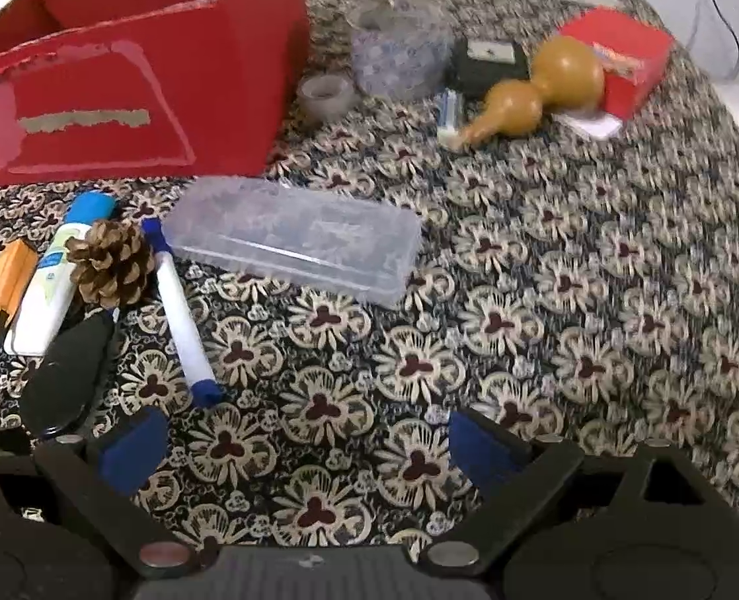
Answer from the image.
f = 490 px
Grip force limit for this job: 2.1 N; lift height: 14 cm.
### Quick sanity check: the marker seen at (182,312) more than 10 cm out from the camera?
yes

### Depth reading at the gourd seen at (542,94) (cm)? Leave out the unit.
31

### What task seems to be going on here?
A gripper seems to be getting ready to pick up or sort small items spread over a patterned cloth.

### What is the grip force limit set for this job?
The grip force limit is 2.1 N.

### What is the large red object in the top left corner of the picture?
It looks like an open red box with a torn brownish strip on its side.

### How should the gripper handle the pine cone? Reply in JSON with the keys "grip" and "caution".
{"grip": "close gently around the middle of the cone", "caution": "avoid squeezing hard, as the scales can snap off"}

